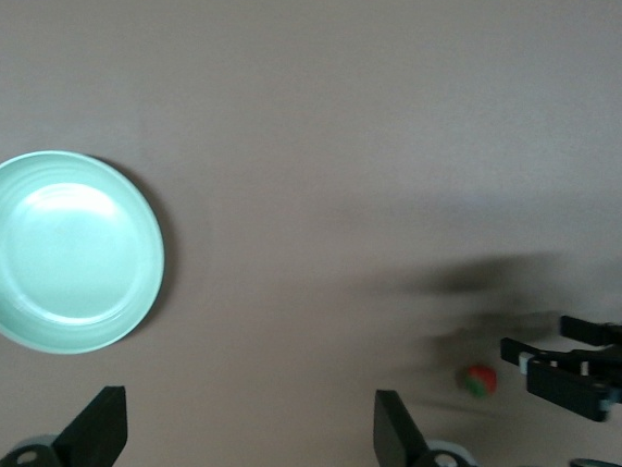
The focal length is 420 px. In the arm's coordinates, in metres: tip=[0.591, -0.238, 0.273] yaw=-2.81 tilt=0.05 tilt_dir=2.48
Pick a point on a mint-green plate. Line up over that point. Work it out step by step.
Mint-green plate: pixel (60, 255)
Spot straight below the gripper: (260, 279)
Error right in the image ≈ -0.202 m
Error up in the image ≈ 0.030 m
Image right, in the arm's axes = (cos(yaw), sin(yaw)) = (cos(-2.81), sin(-2.81)) = (-0.946, -0.326)
Image up, in the arm's axes = (-sin(yaw), cos(yaw)) = (0.326, -0.946)
Move = error right · image right + error up · image up = -0.202 · (-0.946, -0.326) + 0.030 · (0.326, -0.946) = (0.201, 0.037) m
Target = tip + move = (0.591, -0.238) + (0.201, 0.037) = (0.792, -0.201) m
Length of the move = √(0.201² + 0.037²) = 0.204 m
Lined up before the move (within 0.02 m)? 0.204 ≥ 0.02, so no
